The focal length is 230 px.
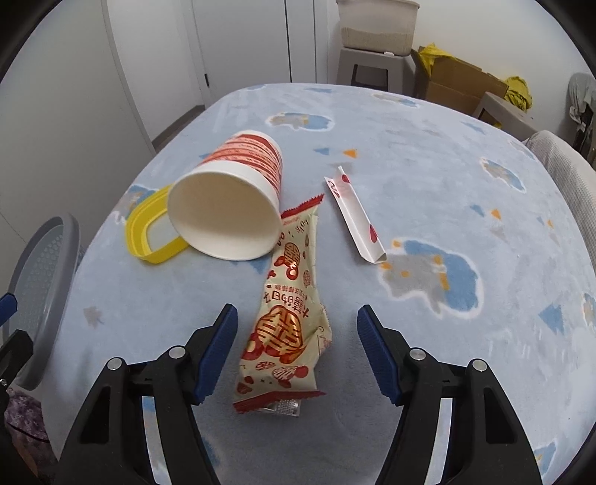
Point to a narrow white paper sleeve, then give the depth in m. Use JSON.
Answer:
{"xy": [354, 216], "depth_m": 0.156}

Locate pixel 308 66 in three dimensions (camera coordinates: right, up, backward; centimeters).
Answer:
(6.1, 107.2, -102.8)

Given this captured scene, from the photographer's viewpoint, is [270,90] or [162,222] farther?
[270,90]

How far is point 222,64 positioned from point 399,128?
1501 mm

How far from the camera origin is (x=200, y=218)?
0.13 meters

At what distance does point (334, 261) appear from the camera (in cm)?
15.0

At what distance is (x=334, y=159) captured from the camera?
213 millimetres

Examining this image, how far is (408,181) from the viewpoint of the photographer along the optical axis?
0.631 ft

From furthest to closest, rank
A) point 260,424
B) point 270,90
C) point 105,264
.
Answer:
point 270,90
point 105,264
point 260,424

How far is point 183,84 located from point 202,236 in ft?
5.56

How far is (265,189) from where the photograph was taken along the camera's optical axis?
11.2cm

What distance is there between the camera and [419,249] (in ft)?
0.50

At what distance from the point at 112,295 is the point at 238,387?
13.5cm

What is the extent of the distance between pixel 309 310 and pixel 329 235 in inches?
2.54

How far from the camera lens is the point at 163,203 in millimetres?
184

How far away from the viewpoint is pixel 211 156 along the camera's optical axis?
12.4cm

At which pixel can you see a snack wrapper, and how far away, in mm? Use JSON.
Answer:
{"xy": [287, 317], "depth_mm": 115}

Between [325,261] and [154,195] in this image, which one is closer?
[325,261]

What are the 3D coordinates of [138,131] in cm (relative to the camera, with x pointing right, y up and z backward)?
(-52.6, 38.9, -53.8)

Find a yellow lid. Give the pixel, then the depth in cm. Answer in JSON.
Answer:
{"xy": [149, 238], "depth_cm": 17.0}

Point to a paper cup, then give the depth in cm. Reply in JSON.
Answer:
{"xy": [231, 201], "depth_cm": 11.6}
